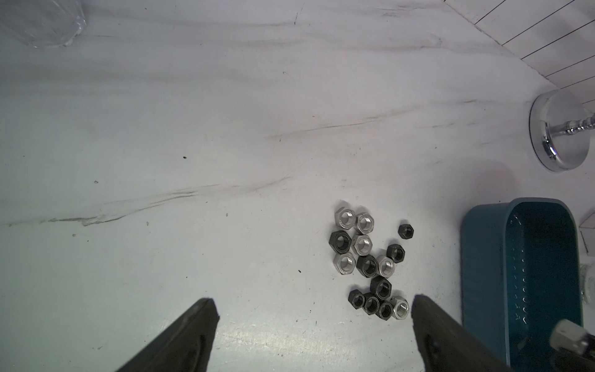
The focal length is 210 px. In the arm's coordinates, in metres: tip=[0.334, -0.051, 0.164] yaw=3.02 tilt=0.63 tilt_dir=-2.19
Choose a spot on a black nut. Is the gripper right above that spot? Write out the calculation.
Black nut: pixel (339, 241)
Where the gripper would land: (262, 245)
Offset right in the picture ≈ 0.094 m
Offset up in the picture ≈ -0.001 m
Picture right, in the arm's axes = (cos(yaw), sin(yaw)) = (cos(3.02), sin(3.02)) = (-0.993, 0.121)
Picture up, in the arm's axes = (-sin(yaw), cos(yaw)) = (-0.121, -0.993)
Move = offset right × picture right + offset up × picture up = 0.094 × (-0.993, 0.121) + (-0.001) × (-0.121, -0.993) = (-0.093, 0.012) m
New position = tip + move = (0.334, -0.051) + (-0.093, 0.012) = (0.241, -0.039) m
Length of the move = √((-0.093)² + 0.012²) = 0.094 m
Lined up (within 0.02 m)? 0.094 ≥ 0.02, so no
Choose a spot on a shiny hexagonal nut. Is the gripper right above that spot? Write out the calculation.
Shiny hexagonal nut: pixel (344, 261)
Where the gripper would land: (262, 245)
Offset right in the picture ≈ 0.100 m
Offset up in the picture ≈ -0.024 m
Picture right, in the arm's axes = (cos(yaw), sin(yaw)) = (cos(3.02), sin(3.02)) = (-0.993, 0.121)
Picture up, in the arm's axes = (-sin(yaw), cos(yaw)) = (-0.121, -0.993)
Move = offset right × picture right + offset up × picture up = 0.100 × (-0.993, 0.121) + (-0.024) × (-0.121, -0.993) = (-0.096, 0.036) m
New position = tip + move = (0.334, -0.051) + (-0.096, 0.036) = (0.238, -0.015) m
Length of the move = √((-0.096)² + 0.036²) = 0.103 m
Lined up (within 0.02 m)? 0.103 ≥ 0.02, so no
